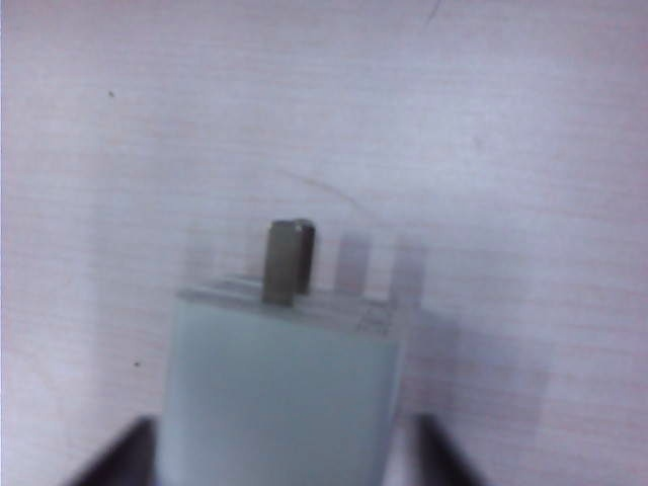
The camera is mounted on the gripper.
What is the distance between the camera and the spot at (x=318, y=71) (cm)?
11.1cm

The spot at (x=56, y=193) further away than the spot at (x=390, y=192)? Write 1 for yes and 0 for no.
1

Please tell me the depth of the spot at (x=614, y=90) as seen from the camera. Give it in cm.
9.7cm

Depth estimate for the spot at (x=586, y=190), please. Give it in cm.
10.0cm

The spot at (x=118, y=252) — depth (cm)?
12.5cm

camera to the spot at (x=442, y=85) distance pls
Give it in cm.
10.5cm

